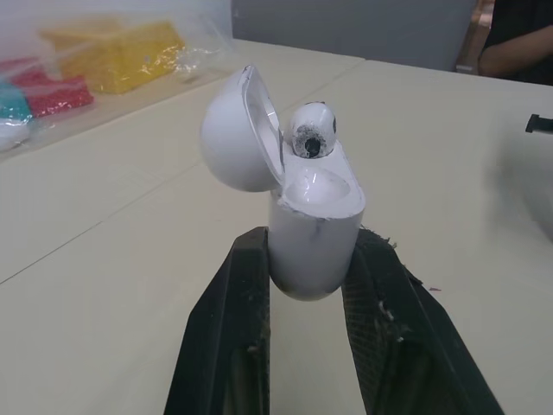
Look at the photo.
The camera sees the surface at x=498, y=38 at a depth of 89.2 cm.
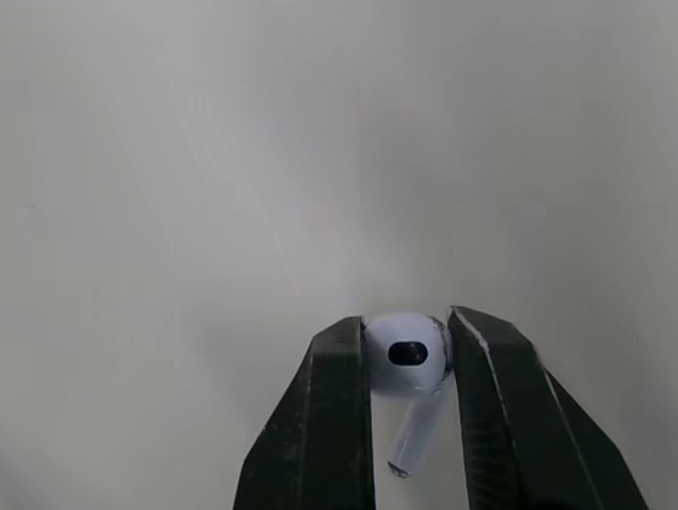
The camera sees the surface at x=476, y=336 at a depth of 8.3 cm.
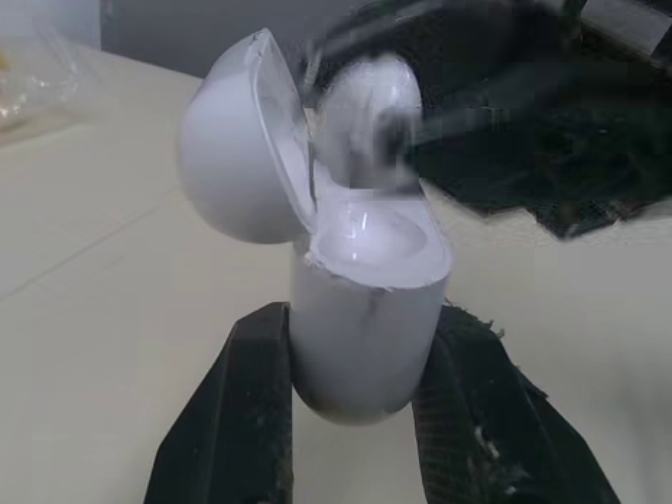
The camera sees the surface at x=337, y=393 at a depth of 7.6 cm.
